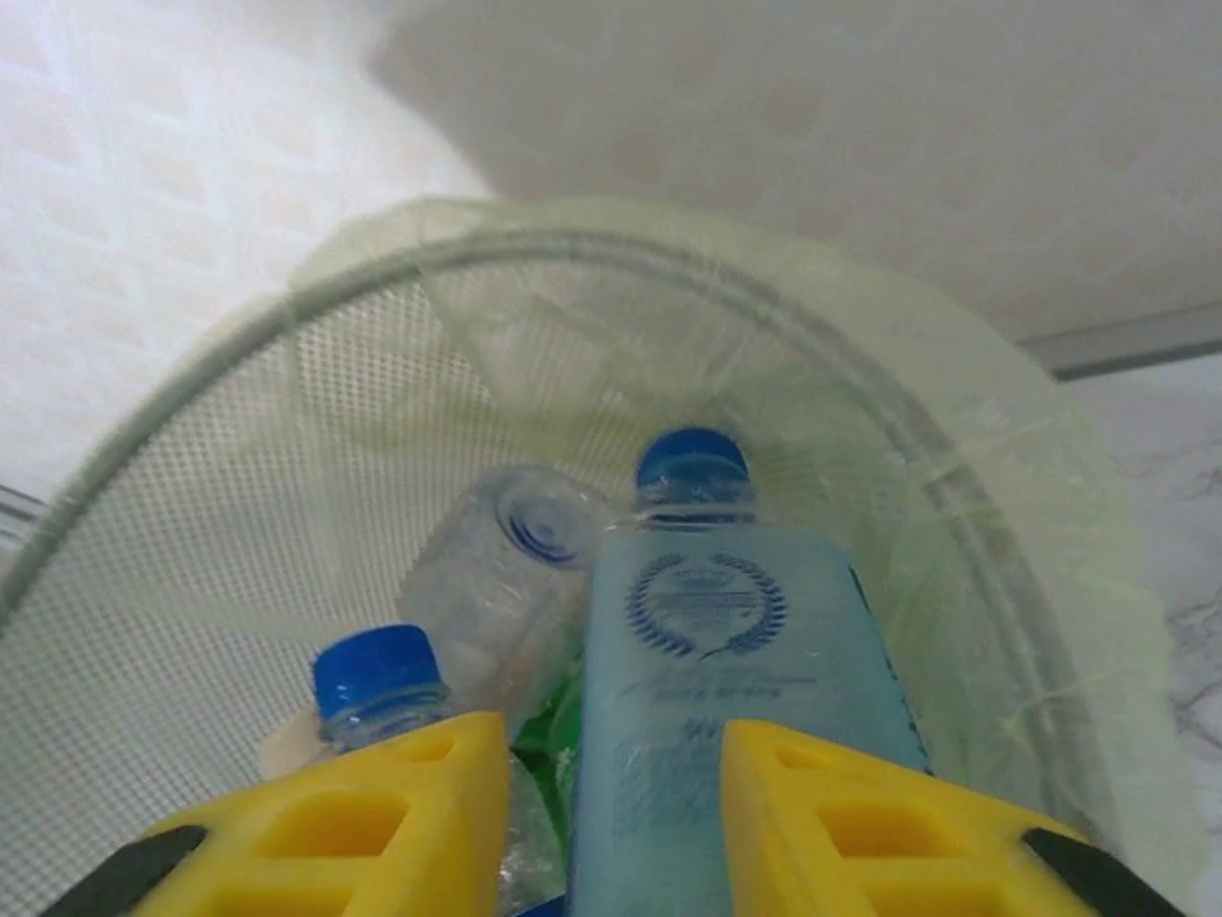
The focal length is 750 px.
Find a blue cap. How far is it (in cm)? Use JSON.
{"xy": [375, 663], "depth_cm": 18.2}
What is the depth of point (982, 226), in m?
0.35
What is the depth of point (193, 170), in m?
0.32
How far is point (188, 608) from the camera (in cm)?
23.9
